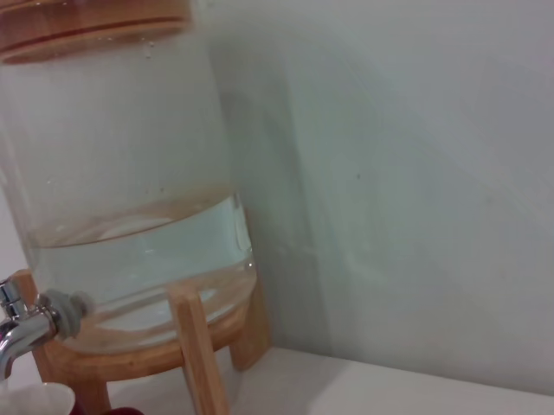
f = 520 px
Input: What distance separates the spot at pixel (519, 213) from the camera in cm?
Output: The camera is 35.1 centimetres from the spot at pixel (519, 213).
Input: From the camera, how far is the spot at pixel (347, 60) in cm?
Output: 38.0 centimetres or so.
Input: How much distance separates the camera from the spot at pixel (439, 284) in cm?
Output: About 40.0 centimetres from the camera.
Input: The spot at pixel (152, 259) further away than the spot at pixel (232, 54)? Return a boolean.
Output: False
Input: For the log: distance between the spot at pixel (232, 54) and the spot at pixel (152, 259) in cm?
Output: approx 19.6 centimetres
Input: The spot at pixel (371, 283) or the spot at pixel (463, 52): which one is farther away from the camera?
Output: The more distant is the spot at pixel (371, 283).
